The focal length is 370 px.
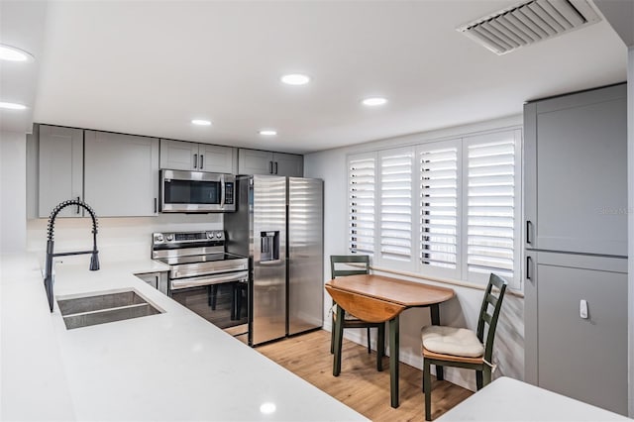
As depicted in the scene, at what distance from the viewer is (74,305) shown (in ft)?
6.95

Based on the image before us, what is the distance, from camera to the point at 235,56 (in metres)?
1.63

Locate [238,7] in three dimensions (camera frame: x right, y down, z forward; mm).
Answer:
(-263, -680, 1225)

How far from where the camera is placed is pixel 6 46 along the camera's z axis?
116 cm

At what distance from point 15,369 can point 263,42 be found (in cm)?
130

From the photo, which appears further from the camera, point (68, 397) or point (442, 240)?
point (442, 240)

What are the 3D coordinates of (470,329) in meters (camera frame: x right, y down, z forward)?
(1.25, 0.97, 3.00)

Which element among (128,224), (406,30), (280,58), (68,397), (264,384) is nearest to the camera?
(68,397)

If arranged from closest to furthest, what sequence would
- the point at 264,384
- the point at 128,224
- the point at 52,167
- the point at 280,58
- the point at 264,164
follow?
the point at 264,384
the point at 280,58
the point at 52,167
the point at 128,224
the point at 264,164

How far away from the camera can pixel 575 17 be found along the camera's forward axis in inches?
50.6

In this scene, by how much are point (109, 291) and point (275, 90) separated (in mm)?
1575

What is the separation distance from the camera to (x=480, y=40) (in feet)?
4.74

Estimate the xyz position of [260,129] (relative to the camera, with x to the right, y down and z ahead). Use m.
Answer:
(-0.49, -0.71, 3.16)

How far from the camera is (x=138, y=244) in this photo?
3.65 meters

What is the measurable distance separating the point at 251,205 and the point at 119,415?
2967mm

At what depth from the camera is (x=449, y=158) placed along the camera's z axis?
3.15 metres

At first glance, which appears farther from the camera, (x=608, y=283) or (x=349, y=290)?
(x=349, y=290)

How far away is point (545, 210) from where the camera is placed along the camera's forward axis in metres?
2.26

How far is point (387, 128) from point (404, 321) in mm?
1815

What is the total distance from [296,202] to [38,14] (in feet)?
10.6

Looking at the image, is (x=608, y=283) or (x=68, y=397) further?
(x=608, y=283)

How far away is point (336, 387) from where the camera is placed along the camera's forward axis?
9.87 ft

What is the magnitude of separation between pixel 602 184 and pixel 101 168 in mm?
3714
